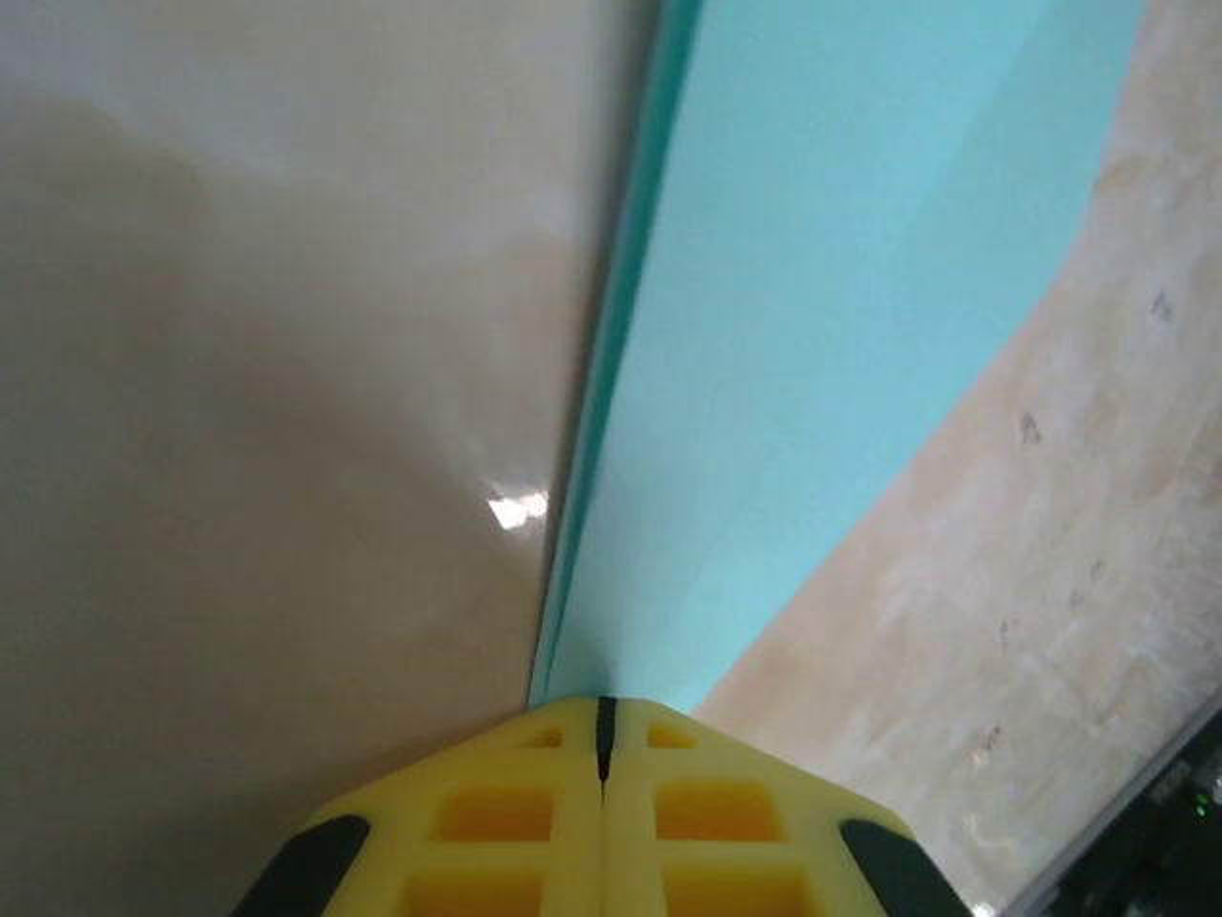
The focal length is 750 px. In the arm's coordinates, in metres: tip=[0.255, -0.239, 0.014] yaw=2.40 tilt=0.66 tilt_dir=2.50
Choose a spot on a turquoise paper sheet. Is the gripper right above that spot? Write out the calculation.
Turquoise paper sheet: at (863, 176)
Where the gripper would land: (594, 729)
Offset right in the picture ≈ 0.038 m
Offset up in the picture ≈ 0.065 m
Picture right, in the arm's axes = (cos(yaw), sin(yaw)) = (cos(2.40), sin(2.40)) = (-0.737, 0.675)
Picture up, in the arm's axes = (-sin(yaw), cos(yaw)) = (-0.675, -0.737)
Move = offset right × picture right + offset up × picture up = 0.038 × (-0.737, 0.675) + 0.065 × (-0.675, -0.737) = (-0.072, -0.022) m
Goal = tip + move = (0.255, -0.239) + (-0.072, -0.022) = (0.183, -0.261) m
Length of the move = √((-0.072)² + (-0.022)²) = 0.075 m
Lined up (within 0.02 m)? 0.075 ≥ 0.02, so no
